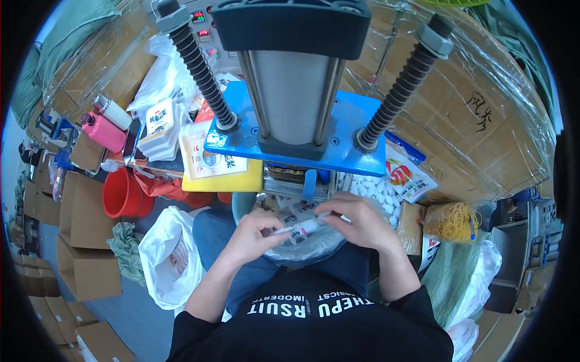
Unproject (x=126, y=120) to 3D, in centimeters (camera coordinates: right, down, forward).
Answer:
(-63.1, -22.9, 51.1)

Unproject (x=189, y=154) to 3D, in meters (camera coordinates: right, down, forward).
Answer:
(-0.239, -0.057, 0.419)

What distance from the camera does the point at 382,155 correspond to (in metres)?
0.213

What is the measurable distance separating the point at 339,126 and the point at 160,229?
0.801m

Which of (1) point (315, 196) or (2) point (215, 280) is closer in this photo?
(2) point (215, 280)

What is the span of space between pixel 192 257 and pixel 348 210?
60.5 centimetres

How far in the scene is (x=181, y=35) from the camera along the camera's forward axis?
0.087 meters

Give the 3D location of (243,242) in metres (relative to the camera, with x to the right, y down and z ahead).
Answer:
(-0.066, 0.103, 0.279)

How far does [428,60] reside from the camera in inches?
3.02

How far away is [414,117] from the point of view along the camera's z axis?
0.230m

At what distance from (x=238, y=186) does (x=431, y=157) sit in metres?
0.413

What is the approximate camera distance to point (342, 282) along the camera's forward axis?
421mm

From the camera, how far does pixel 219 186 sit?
1.396 ft

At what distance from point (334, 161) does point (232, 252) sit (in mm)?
210

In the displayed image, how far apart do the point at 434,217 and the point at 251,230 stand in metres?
0.383

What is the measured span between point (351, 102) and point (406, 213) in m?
0.310

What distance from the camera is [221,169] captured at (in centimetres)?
42.8

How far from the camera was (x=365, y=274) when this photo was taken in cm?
47.5

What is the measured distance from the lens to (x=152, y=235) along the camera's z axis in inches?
24.80
